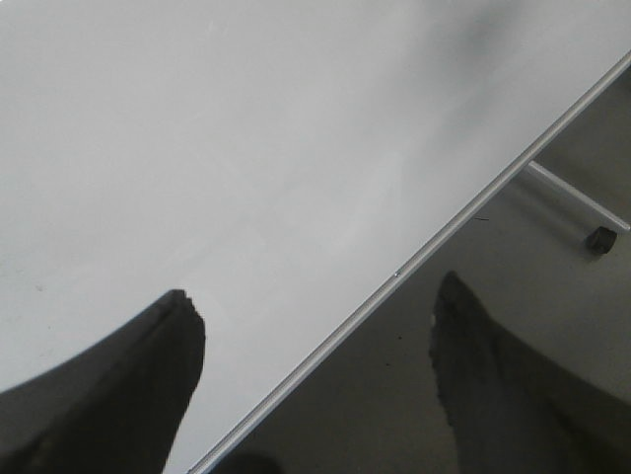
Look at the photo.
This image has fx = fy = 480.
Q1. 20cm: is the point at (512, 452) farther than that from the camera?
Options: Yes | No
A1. No

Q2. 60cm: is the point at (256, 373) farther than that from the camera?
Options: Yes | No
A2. No

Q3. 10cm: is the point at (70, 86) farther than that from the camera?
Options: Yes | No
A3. Yes

